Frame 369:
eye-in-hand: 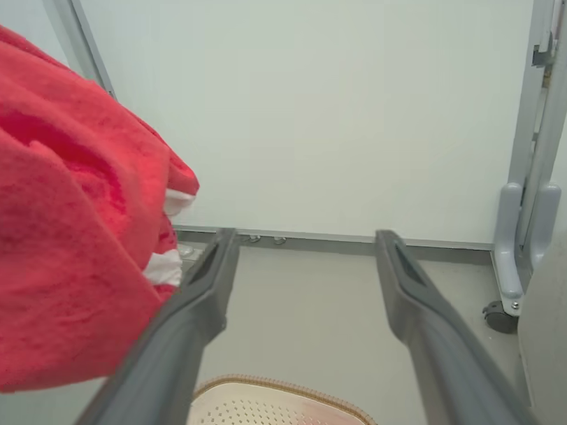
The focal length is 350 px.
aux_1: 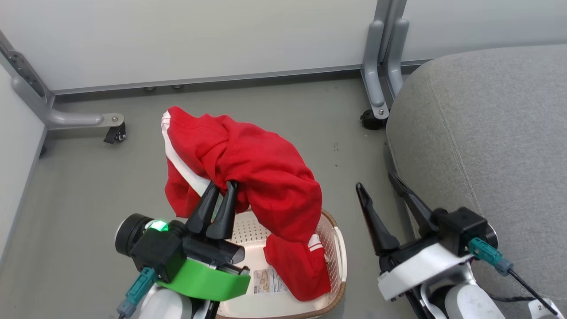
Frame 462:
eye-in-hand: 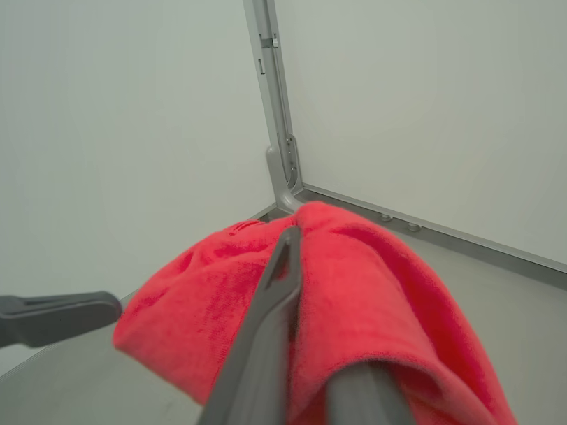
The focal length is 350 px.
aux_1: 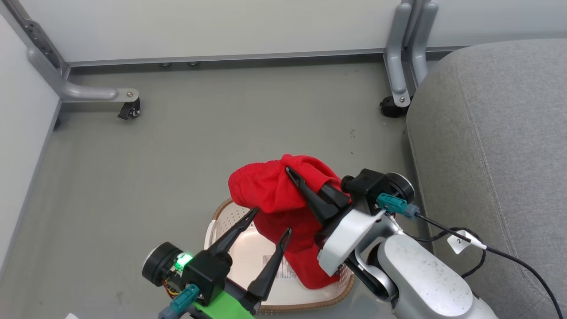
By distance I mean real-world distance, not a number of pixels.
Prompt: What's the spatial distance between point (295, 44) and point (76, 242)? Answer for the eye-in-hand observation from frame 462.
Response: 675 mm

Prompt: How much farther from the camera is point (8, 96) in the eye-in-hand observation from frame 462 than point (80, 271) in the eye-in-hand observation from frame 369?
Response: 418 mm

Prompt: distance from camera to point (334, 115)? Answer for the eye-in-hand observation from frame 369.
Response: 759 mm

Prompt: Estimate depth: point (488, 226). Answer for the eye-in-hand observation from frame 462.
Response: 732 mm

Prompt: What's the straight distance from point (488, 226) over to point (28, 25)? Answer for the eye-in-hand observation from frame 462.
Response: 927 mm

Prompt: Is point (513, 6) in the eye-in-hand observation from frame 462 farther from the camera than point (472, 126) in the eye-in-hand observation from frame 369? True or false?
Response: False

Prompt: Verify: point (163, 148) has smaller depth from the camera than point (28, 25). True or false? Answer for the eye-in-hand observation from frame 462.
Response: False

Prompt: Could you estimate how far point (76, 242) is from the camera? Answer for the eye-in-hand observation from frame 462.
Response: 683 mm

